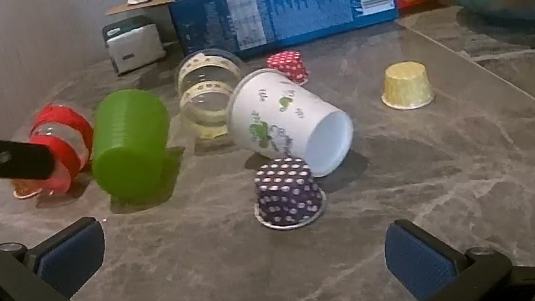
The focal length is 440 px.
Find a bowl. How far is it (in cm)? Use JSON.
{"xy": [510, 0], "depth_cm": 42.0}
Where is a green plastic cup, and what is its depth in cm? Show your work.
Pixel: (130, 137)
Endpoints: (94, 142), (165, 147)
Apparent span = sqrt((165 - 94)^2 + (147 - 142)^2) = 71 px
True span: about 6.1 cm
Depth = focal length * true span / apparent span = 440 * 6.1 / 71 = 37.8 cm
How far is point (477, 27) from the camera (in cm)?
49.9
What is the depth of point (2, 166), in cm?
17.5
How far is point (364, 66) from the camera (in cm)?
48.3
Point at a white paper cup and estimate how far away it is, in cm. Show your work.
Pixel: (275, 119)
Endpoints: (230, 97), (350, 145)
Apparent span = sqrt((350 - 230)^2 + (145 - 97)^2) = 129 px
True span: about 9.9 cm
Depth = focal length * true span / apparent span = 440 * 9.9 / 129 = 33.8 cm
